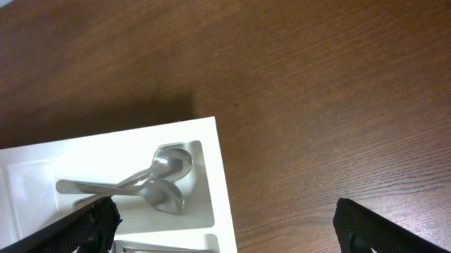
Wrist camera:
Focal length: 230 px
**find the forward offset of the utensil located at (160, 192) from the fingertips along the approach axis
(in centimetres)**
15 centimetres

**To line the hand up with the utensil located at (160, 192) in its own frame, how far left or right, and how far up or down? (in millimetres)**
77 millimetres to the left, then 118 millimetres down

